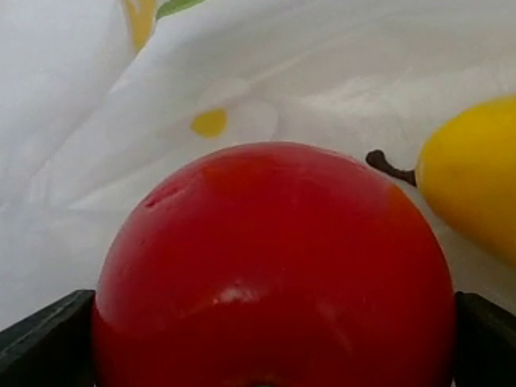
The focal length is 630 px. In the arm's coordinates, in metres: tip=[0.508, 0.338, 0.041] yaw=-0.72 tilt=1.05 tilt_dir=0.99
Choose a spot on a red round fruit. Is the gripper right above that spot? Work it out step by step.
Red round fruit: at (271, 317)
Going straight down, the gripper lands at: (271, 308)
Gap right in the image ≈ 0.013 m
Gap up in the image ≈ -0.004 m
Image right, in the arm's axes = (cos(yaw), sin(yaw)) = (cos(-0.72), sin(-0.72)) = (0.752, -0.659)
Image up, in the arm's axes = (-sin(yaw), cos(yaw)) = (0.659, 0.752)
Move = gap right × image right + gap up × image up = 0.013 × (0.752, -0.659) + (-0.004) × (0.659, 0.752) = (0.007, -0.012) m
New position = tip + move = (0.508, 0.338) + (0.007, -0.012) = (0.515, 0.326) m
Length of the move = √(0.007² + (-0.012)²) = 0.014 m
Lined up (within 0.02 m)? 0.014 < 0.02, so yes
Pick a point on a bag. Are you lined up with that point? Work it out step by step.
Bag: at (10, 31)
Going straight down, the gripper lands at: (271, 308)
Gap right in the image ≈ -0.094 m
Gap up in the image ≈ 0.092 m
Image right, in the arm's axes = (cos(yaw), sin(yaw)) = (cos(-0.72), sin(-0.72)) = (0.752, -0.659)
Image up, in the arm's axes = (-sin(yaw), cos(yaw)) = (0.659, 0.752)
Move = gap right × image right + gap up × image up = -0.094 × (0.752, -0.659) + 0.092 × (0.659, 0.752) = (-0.010, 0.131) m
New position = tip + move = (0.508, 0.338) + (-0.010, 0.131) = (0.498, 0.469) m
Length of the move = √((-0.010)² + 0.131²) = 0.131 m
Lined up (within 0.02 m)? 0.131 ≥ 0.02, so no
